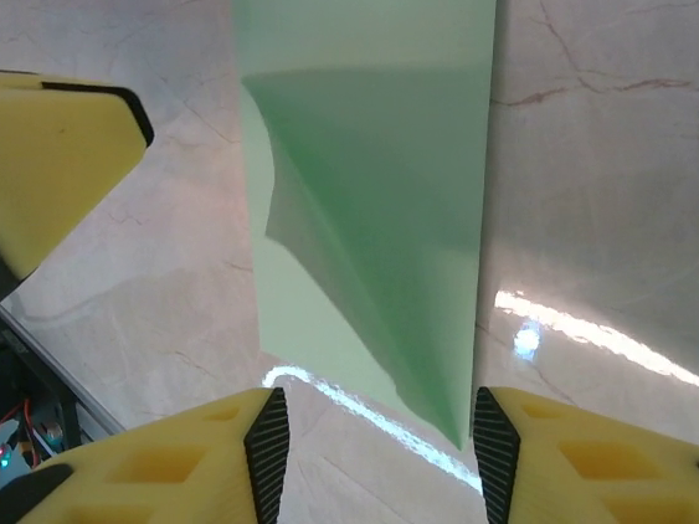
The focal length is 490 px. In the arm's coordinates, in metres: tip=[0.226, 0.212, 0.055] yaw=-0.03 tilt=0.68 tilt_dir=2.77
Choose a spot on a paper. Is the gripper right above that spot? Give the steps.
Paper: at (366, 26)
Going straight down, the gripper lands at: (487, 324)
Gap right in the image ≈ -0.037 m
Gap up in the image ≈ 0.077 m
Image right, in the arm's axes = (cos(yaw), sin(yaw)) = (cos(-0.03), sin(-0.03)) = (1.000, -0.030)
Image up, in the arm's axes = (-sin(yaw), cos(yaw)) = (0.030, 1.000)
Move = gap right × image right + gap up × image up = -0.037 × (1.000, -0.030) + 0.077 × (0.030, 1.000) = (-0.035, 0.078) m
Goal = tip + move = (0.226, 0.212) + (-0.035, 0.078) = (0.191, 0.290) m
Distance to move = √((-0.035)² + 0.078²) = 0.085 m
Lined up (within 0.02 m)? 0.085 ≥ 0.02, so no
